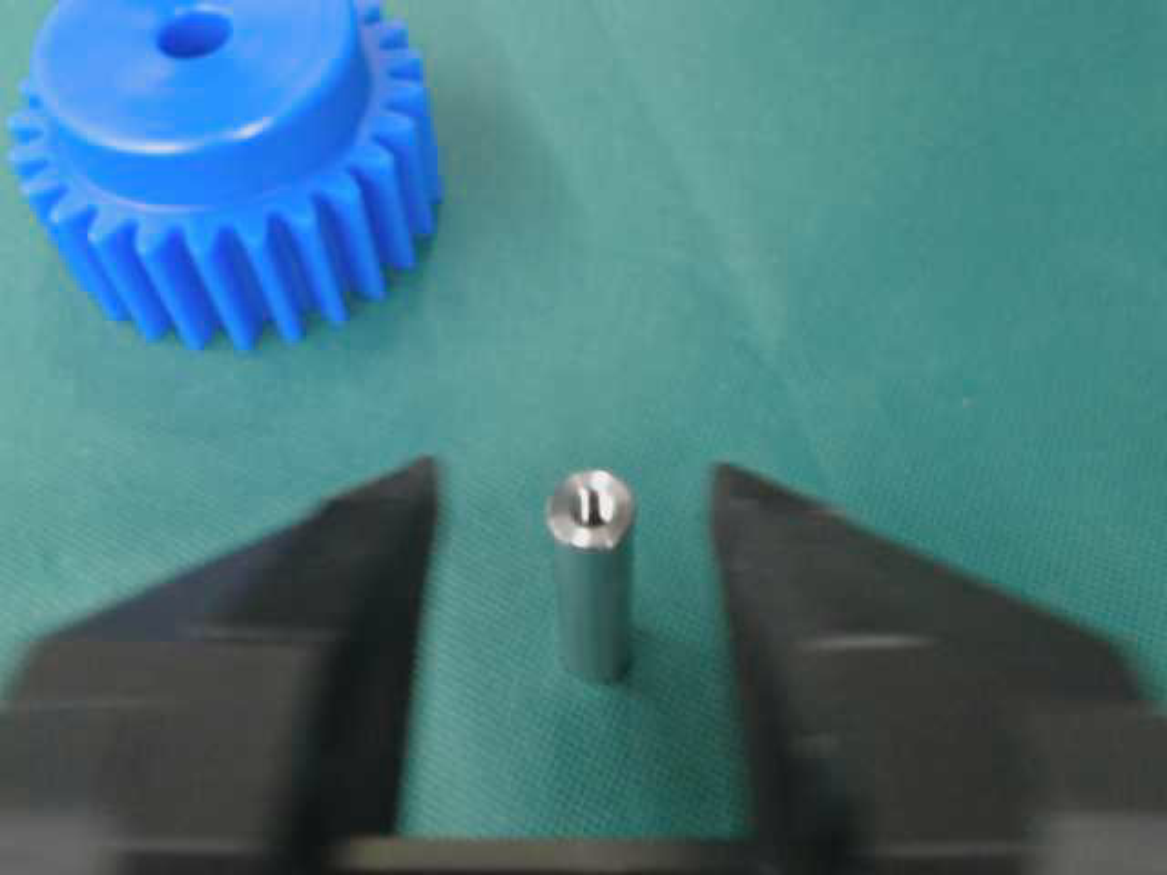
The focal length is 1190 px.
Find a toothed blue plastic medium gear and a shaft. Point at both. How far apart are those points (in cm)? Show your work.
Toothed blue plastic medium gear: at (228, 154), depth ≈ 20.1 cm
Shaft: at (588, 575), depth ≈ 15.7 cm
Difference across the image ≈ 9.0 cm
Depth difference = 20.1 − 15.7 = 4.4 cm
Distance = √(difference across the image² + depth difference²) = √(9.0² + 4.4²) = 10.0 cm
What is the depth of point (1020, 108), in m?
0.257
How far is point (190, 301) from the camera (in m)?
0.220
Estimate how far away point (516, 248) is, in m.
0.240
